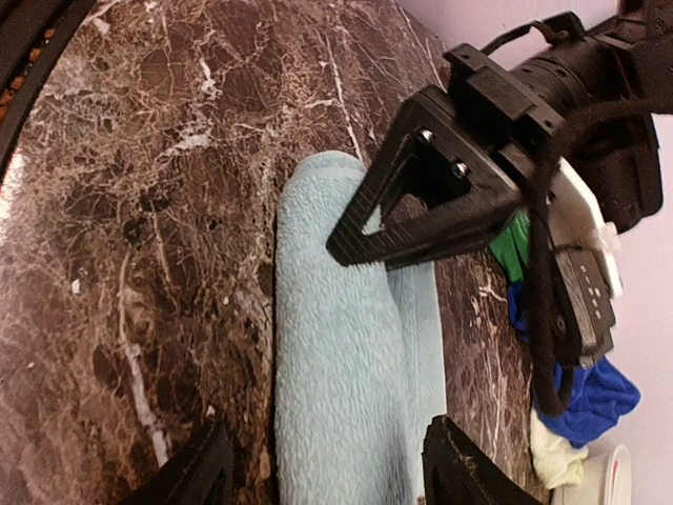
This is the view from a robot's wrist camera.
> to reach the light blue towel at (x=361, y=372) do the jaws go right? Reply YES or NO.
YES.
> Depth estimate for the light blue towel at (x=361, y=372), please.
5.1 inches.
